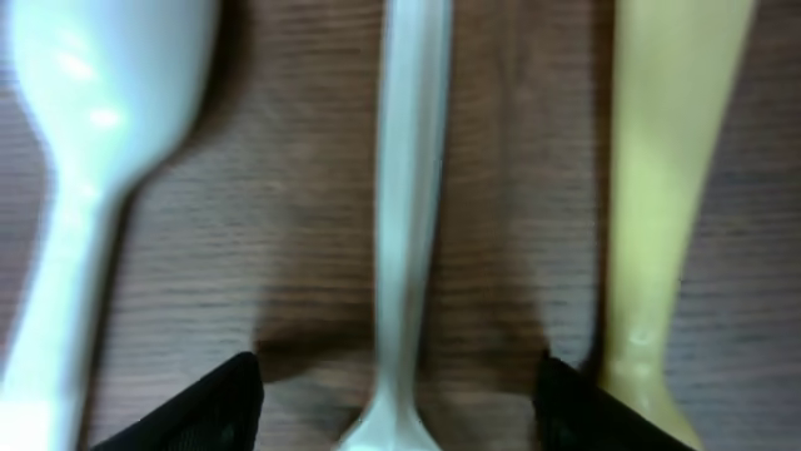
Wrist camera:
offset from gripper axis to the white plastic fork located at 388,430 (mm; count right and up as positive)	(-2, -15)
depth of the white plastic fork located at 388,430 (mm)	98
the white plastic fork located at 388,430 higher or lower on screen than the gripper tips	lower
